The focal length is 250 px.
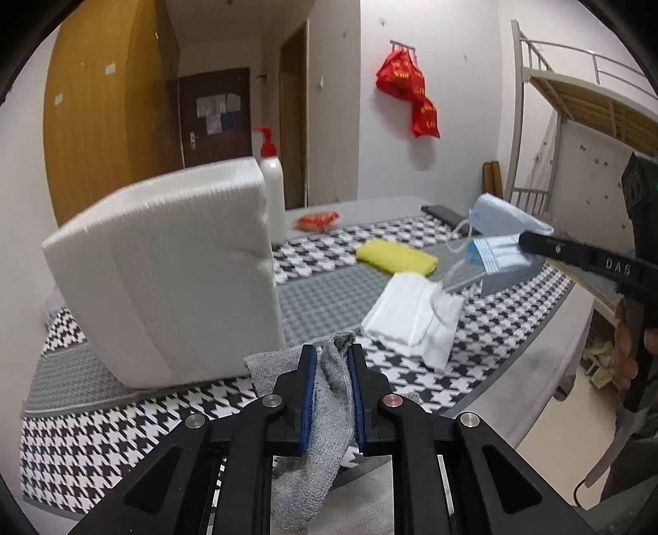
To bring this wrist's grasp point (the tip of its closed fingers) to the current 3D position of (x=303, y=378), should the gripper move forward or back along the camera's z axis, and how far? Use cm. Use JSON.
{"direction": "back", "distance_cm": 4.2}

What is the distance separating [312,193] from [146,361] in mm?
2116

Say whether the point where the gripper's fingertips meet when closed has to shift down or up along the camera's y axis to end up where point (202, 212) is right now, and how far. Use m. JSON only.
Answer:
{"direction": "up", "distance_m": 0.076}

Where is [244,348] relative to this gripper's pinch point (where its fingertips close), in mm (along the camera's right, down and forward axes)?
(-69, 15, 59)

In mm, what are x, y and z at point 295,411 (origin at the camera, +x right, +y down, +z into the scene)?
(-11, 39, 71)

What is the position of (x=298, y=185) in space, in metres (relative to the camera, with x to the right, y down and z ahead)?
(-0.365, -1.141, 2.692)

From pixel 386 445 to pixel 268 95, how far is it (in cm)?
358.4

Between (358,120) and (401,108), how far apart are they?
319 millimetres

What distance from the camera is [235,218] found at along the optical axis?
5.26 inches

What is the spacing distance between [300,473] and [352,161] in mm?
1578

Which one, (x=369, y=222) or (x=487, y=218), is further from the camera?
(x=369, y=222)

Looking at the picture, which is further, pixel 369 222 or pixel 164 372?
pixel 369 222

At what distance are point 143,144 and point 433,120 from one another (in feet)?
6.083

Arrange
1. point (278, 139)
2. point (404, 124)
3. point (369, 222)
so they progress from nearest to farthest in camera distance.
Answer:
1. point (369, 222)
2. point (404, 124)
3. point (278, 139)

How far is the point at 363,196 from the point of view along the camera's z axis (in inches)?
58.67

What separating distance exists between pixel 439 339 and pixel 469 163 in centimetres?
210.9

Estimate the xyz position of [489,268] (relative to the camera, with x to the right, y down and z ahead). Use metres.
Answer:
(0.121, -0.014, 0.166)

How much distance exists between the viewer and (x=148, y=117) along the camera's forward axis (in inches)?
44.38

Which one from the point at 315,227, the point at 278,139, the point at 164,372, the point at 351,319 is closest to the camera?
the point at 164,372

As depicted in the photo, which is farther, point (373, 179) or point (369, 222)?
point (373, 179)

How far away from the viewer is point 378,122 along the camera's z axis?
124.9 cm

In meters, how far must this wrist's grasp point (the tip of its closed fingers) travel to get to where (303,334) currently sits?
0.128

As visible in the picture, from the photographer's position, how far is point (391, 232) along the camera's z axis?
46.9 centimetres

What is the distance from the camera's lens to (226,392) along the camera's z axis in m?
0.194

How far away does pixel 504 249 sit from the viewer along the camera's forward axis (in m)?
0.169

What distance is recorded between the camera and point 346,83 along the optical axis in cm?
116.8

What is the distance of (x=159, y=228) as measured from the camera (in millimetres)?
118
